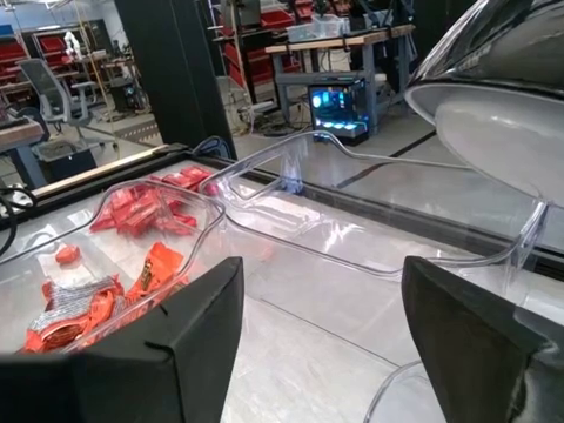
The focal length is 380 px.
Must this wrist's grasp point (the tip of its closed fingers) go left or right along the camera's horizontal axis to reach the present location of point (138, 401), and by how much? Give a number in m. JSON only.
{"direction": "left", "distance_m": 0.031}

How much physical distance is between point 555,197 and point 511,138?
1.23 inches

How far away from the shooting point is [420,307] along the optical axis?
3.70 inches

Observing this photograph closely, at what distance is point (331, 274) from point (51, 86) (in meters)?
3.884

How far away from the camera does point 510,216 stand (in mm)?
388

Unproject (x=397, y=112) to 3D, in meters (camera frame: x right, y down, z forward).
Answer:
(1.128, -0.965, 3.656)

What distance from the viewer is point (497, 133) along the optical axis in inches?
4.95

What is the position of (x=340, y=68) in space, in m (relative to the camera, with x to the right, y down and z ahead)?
(0.540, -1.315, 3.483)

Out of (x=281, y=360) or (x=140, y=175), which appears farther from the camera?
(x=140, y=175)

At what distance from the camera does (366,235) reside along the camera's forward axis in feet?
1.361

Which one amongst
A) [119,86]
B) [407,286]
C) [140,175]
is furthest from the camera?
[119,86]

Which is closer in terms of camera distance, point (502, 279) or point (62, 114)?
point (502, 279)

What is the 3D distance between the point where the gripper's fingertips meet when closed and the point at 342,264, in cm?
27.4

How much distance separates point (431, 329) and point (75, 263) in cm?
48.7

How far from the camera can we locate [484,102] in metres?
0.123

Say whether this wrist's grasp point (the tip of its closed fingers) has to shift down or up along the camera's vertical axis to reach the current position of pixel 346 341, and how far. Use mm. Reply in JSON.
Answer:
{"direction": "down", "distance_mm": 81}

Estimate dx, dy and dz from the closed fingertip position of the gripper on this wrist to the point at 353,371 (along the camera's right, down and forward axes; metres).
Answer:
(0.036, 0.093, 0.154)

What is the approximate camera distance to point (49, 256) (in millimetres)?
506

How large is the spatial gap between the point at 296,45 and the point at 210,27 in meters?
0.867

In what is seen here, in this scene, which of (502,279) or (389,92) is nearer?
(502,279)

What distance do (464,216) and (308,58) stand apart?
342.0 cm

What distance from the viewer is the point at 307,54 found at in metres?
3.504

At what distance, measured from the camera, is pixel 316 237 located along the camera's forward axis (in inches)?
16.97

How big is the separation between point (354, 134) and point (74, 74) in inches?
121.81

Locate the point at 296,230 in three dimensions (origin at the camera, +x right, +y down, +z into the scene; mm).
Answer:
(18, 23, 453)

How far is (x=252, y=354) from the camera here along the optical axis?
294mm

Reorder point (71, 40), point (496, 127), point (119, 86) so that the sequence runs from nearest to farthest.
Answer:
point (496, 127)
point (71, 40)
point (119, 86)
